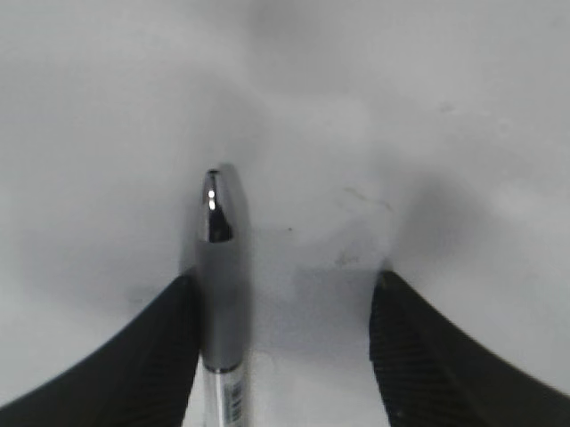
* **the barrel located at (x=220, y=294) L/R:** left
